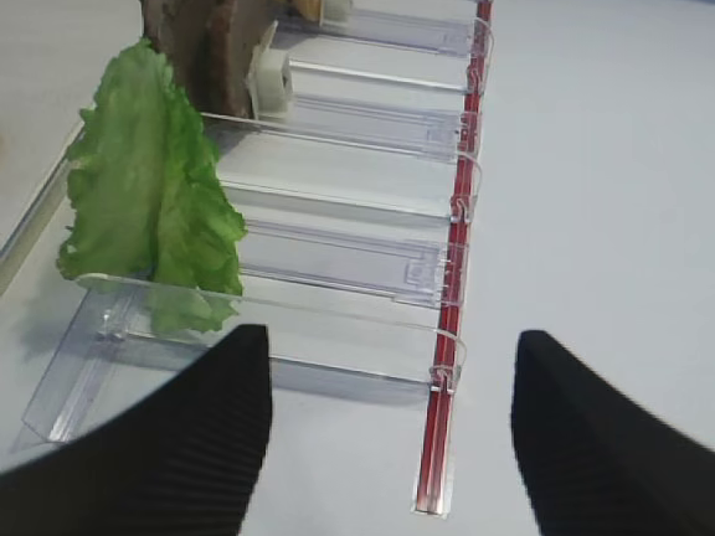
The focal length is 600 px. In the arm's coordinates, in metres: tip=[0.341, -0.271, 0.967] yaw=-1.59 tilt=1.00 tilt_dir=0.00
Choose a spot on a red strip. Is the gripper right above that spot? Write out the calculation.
Red strip: pixel (456, 264)
Where the gripper would land: (405, 520)
Gap right in the picture ≈ 0.028 m
Gap up in the picture ≈ 0.131 m
Picture right, in the arm's axes = (cos(yaw), sin(yaw)) = (cos(-1.59), sin(-1.59)) = (-0.019, -1.000)
Picture up, in the arm's axes = (-sin(yaw), cos(yaw)) = (1.000, -0.019)
Move = gap right × picture right + gap up × picture up = 0.028 × (-0.019, -1.000) + 0.131 × (1.000, -0.019) = (0.130, -0.030) m
Goal = tip + move = (0.341, -0.271) + (0.130, -0.030) = (0.471, -0.301) m
Length of the move = √(0.130² + (-0.030)²) = 0.133 m
Lined up (within 0.02 m)? 0.133 ≥ 0.02, so no
